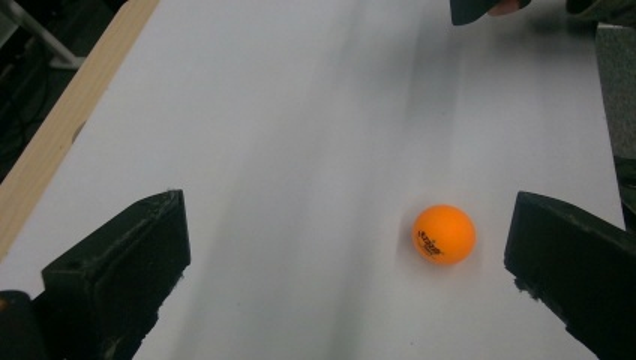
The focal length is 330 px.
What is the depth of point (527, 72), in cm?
28.8
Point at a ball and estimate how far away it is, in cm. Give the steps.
Location: (443, 233)
Opposite edges: (416, 221), (471, 248)
Apparent size = √((471 - 416)² + (248 - 221)²) = 61 px
Physical size ≈ 3.7 cm
Distance from the camera = focal length × physical size / apparent size = 330 × 3.7 / 61 = 20.0 cm
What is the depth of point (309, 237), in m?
0.261
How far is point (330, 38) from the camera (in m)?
0.352
